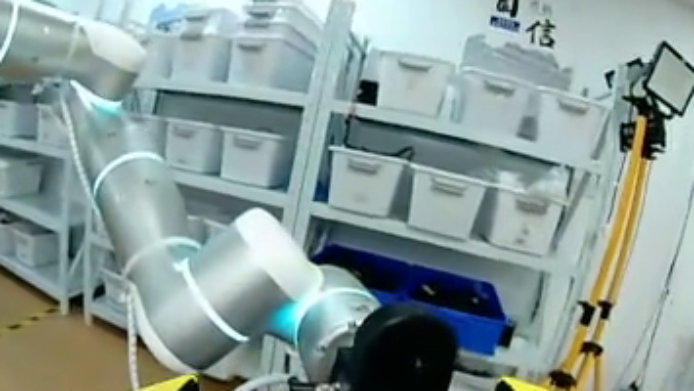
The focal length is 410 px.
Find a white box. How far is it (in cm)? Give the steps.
Location: (257, 157)
Edge pixels: (252, 185), (259, 131)
Apparent size = √((259 - 252)² + (185 - 131)²) = 54 px
True size ≈ 23.4 cm
Distance from the camera = focal length × true size / apparent size = 410 × 23.4 / 54 = 177.7 cm
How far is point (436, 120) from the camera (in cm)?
147.5
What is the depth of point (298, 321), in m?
0.391
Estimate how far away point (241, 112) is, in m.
2.108
